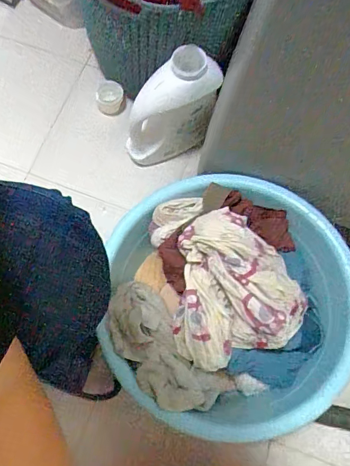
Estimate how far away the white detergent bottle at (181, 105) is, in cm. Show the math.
Opposite edges: (190, 43), (149, 165)
Real size ≈ 23.9 cm
Apparent size = √((190 - 149)² + (165 - 43)²) = 129 px
Focal length ≈ 390 px
Distance = focal length × real size / apparent size = 390 × 23.9 / 129 = 72.3 cm
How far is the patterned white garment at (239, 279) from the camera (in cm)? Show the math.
Opposite edges: (223, 207), (223, 368)
Real size ≈ 22.7 cm
Apparent size = 368 - 207 = 161 px
Distance = focal length × real size / apparent size = 390 × 22.7 / 161 = 55.0 cm
